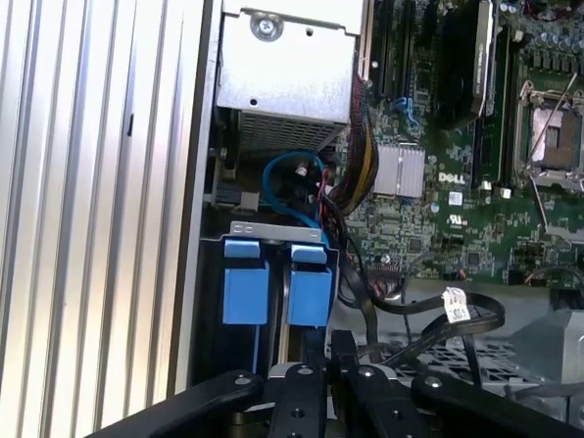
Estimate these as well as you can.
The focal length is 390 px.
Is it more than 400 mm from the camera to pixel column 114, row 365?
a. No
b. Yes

a.

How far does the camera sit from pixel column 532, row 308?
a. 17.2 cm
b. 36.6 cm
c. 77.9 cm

b.

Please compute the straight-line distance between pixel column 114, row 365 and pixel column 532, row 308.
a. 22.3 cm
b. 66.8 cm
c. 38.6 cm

c.

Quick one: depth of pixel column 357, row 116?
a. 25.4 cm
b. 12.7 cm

a.

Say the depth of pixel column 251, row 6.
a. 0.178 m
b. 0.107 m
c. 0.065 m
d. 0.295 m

a.

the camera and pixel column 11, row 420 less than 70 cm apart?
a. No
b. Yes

b.

